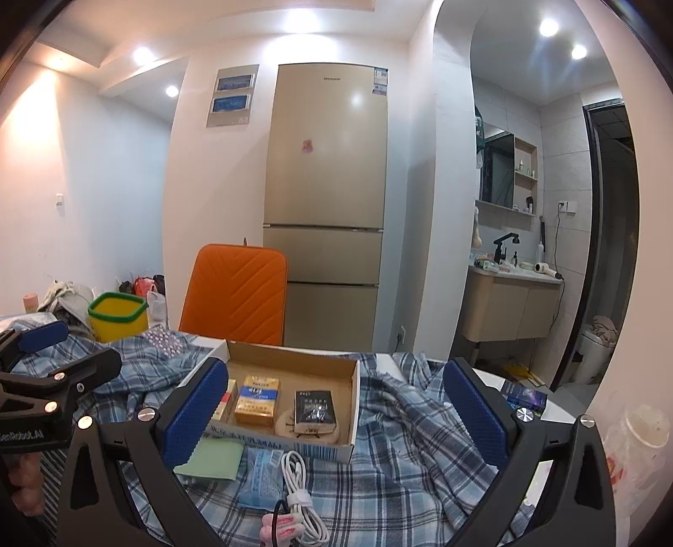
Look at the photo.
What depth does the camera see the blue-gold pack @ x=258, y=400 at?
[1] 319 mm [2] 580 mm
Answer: [1] 319 mm
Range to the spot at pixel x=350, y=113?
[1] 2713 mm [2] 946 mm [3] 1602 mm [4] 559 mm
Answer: [2] 946 mm
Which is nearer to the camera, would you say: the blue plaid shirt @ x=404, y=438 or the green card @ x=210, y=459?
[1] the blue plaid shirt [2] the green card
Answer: [2] the green card
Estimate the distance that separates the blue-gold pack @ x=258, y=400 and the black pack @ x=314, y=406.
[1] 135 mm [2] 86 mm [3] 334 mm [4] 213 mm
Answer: [2] 86 mm
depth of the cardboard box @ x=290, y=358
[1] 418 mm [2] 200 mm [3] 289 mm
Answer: [1] 418 mm
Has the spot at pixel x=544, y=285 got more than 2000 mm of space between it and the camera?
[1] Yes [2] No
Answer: [2] No
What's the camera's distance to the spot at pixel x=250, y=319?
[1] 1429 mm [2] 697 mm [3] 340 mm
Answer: [2] 697 mm
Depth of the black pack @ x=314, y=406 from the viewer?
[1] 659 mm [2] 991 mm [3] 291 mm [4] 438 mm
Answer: [3] 291 mm
